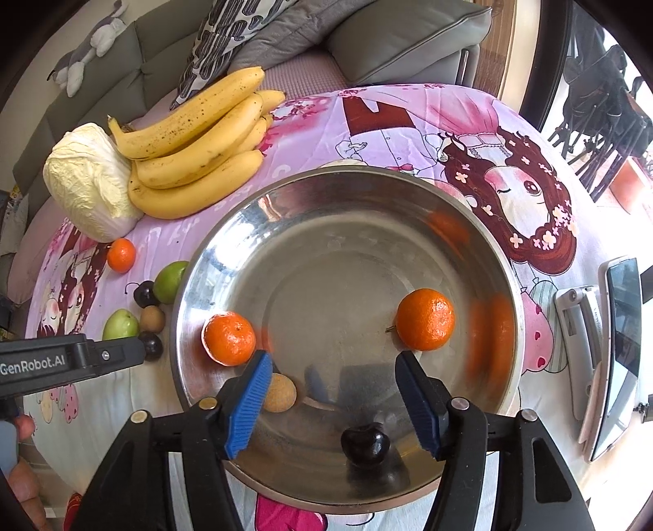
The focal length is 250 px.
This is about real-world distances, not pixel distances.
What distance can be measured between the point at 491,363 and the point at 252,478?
0.16 m

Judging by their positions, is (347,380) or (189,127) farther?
(189,127)

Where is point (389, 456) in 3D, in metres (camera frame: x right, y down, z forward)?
(0.037, 0.106, 0.130)

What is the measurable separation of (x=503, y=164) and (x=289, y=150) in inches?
9.49

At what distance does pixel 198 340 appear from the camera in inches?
6.45

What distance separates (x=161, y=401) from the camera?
0.541ft

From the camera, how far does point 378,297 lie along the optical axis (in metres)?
0.18

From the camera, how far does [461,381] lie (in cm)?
14.0

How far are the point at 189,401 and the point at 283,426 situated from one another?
0.07m

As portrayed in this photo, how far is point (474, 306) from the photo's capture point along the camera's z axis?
0.508 ft

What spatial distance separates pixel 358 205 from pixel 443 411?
168 millimetres

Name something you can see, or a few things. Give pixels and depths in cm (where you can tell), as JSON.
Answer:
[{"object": "stand", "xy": [578, 347]}, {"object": "brown longan", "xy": [279, 392], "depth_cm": 14.3}, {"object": "steel bowl", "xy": [503, 263], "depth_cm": 13.6}, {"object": "dark cherry", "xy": [364, 444], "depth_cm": 12.3}]

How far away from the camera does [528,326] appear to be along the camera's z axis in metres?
0.15

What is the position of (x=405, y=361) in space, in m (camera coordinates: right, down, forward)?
(0.031, 0.031, 0.098)

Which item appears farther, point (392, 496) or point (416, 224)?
point (416, 224)

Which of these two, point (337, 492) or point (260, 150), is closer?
point (337, 492)

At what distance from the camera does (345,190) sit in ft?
0.63

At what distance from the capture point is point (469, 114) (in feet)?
0.79
